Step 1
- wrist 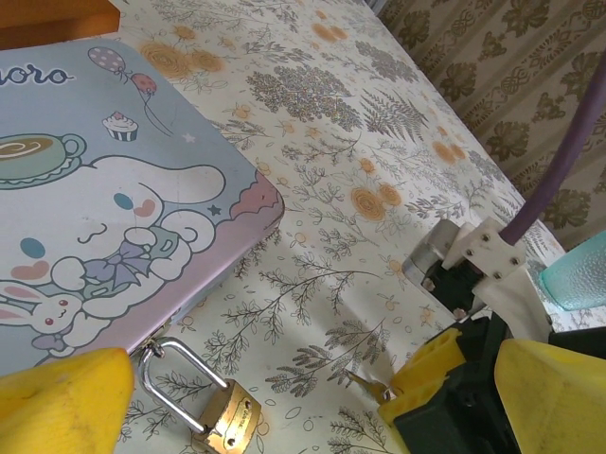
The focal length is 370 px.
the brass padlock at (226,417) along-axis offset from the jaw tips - 4.4cm.
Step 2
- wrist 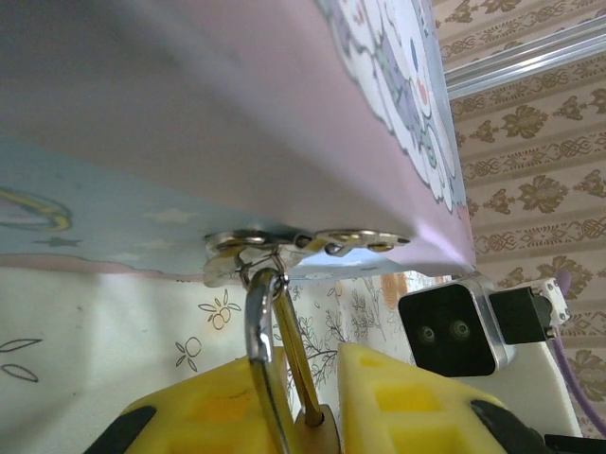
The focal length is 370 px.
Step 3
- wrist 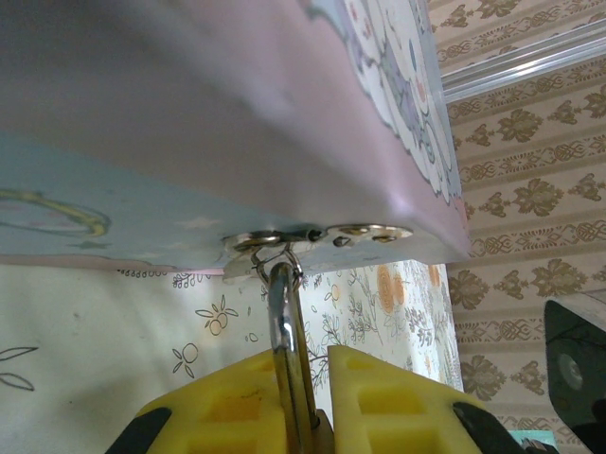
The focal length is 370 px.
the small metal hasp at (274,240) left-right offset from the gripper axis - Left by 0.7cm.
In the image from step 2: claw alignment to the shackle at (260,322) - Left by 0.9cm, up by 3.4cm.
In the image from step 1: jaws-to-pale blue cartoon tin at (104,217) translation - Left by 7.7cm, up by 1.6cm, forward by 5.4cm.
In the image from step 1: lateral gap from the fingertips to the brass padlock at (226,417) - Left by 3.9cm.
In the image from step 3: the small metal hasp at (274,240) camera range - 6.6cm.
